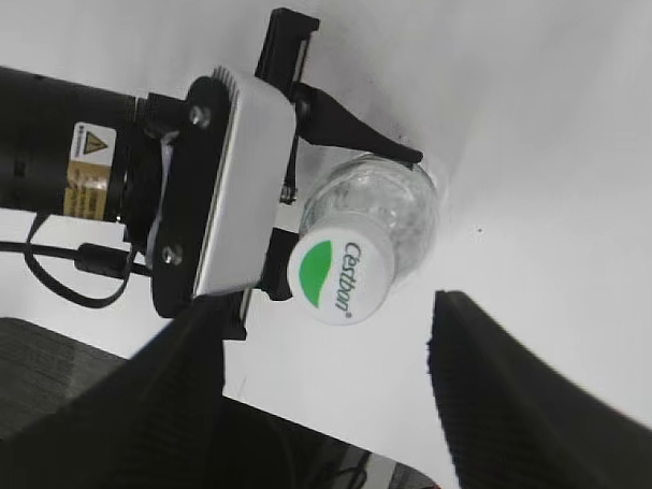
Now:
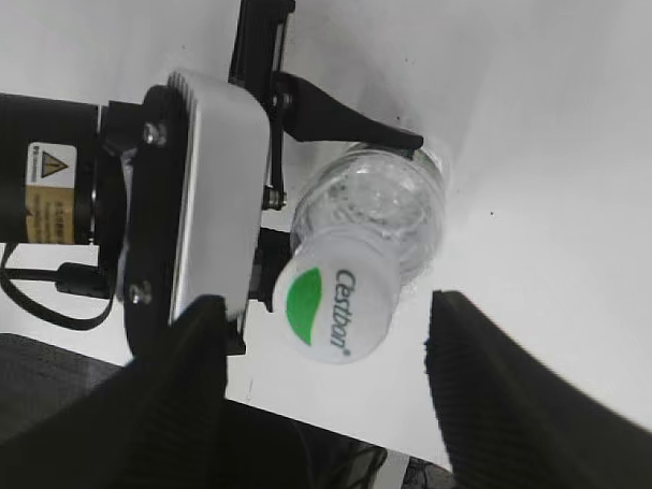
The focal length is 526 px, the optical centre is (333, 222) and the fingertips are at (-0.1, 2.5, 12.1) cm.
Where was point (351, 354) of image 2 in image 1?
[352, 316]
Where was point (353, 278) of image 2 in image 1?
[359, 250]
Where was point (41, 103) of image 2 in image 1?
[84, 89]
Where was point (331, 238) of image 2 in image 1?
[341, 216]
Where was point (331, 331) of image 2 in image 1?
[336, 295]
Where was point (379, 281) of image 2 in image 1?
[381, 253]
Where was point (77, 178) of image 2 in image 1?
[114, 159]
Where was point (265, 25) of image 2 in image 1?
[292, 39]
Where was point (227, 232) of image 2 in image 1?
[251, 211]
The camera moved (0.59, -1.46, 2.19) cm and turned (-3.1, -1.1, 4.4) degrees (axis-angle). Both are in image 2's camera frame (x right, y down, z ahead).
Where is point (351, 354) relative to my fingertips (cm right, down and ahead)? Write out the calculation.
In image 1: (352, 316)
Lens distortion: small
Without the rotation = (352, 316) rotated by (3.1, 1.1, -4.4) degrees = (368, 285)
Shift in y = 285 - 354 = -69 px
Pixels from centre = 285 - 222 = 63 px
Depth = (focal length · move down - pixels from centre · move ahead) / shift = (526 · (-1.46) - 63 · 2.19) / (-69) = (-767.96 - 137.97) / (-69) = -905.93 / (-69) = 13.1 cm
Right of the camera = (x - centre x) · depth / focal length = (351 - 333) · 13.1 / 526 = 0.4 cm
Down from the camera = (y - centre y) · depth / focal length = (354 - 222) · 13.1 / 526 = 3.3 cm
From the fingertips = (right, down, depth) - fingertips = (0.4, 3.3, 13.1) - (-0.1, 2.5, 12.1) = (0.5, 0.8, 1.0) cm
Is that point where the fingertips would close? maybe
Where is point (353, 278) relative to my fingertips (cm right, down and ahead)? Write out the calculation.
In image 1: (359, 250)
Lens distortion: small
Without the rotation = (359, 250) rotated by (3.1, 1.1, -4.4) degrees = (370, 219)
Shift in y = 219 - 278 = -59 px
Pixels from centre = 219 - 222 = -3 px
Depth = (focal length · move down - pixels from centre · move ahead) / shift = (526 · (-1.46) - (-3) · 2.19) / (-59) = (-767.96 - (-6.57)) / (-59) = -761.39 / (-59) = 12.9 cm
Right of the camera = (x - centre x) · depth / focal length = (353 - 333) · 12.9 / 526 = 0.5 cm
Down from the camera = (y - centre y) · depth / focal length = (278 - 222) · 12.9 / 526 = 1.4 cm
From the fingertips = (right, down, depth) - fingertips = (0.5, 1.4, 12.9) - (-0.1, 2.5, 12.1) = (0.6, -1.1, 0.8) cm
Is that point where the fingertips would close? maybe
